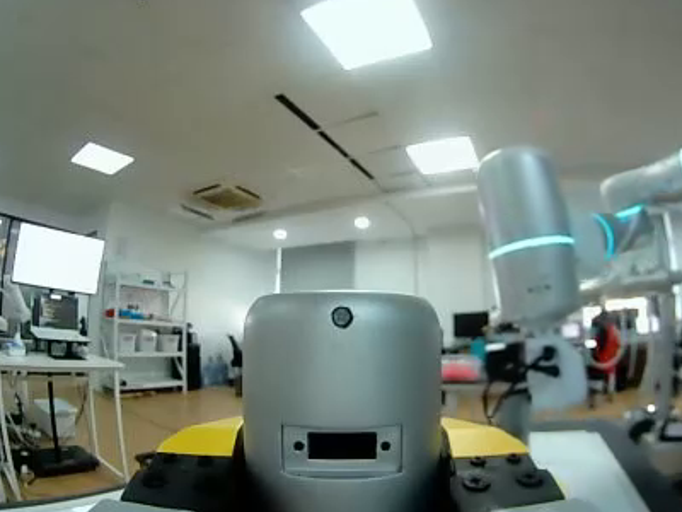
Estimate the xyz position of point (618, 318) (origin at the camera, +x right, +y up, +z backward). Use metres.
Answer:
(3.430, -0.747, -3.470)

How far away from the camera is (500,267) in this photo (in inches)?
13.91

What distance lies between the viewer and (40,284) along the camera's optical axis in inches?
62.15

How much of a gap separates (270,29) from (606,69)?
90.26 inches

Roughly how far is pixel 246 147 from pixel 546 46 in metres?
2.684

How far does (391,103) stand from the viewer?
8.545 ft

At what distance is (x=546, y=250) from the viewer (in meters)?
0.319

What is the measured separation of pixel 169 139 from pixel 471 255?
13.722 ft

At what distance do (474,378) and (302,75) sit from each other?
215.5 centimetres

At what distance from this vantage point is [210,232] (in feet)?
18.138

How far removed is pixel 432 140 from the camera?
10.231 feet

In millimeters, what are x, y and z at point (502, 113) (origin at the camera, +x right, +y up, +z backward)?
(1310, 1178, -2592)

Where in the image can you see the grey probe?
[341, 478]

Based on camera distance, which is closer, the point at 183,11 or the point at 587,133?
the point at 183,11

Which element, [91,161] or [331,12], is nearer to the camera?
[331,12]

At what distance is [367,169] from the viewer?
3.758 m

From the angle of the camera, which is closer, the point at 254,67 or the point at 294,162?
the point at 254,67

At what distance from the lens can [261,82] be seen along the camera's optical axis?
2.340 metres
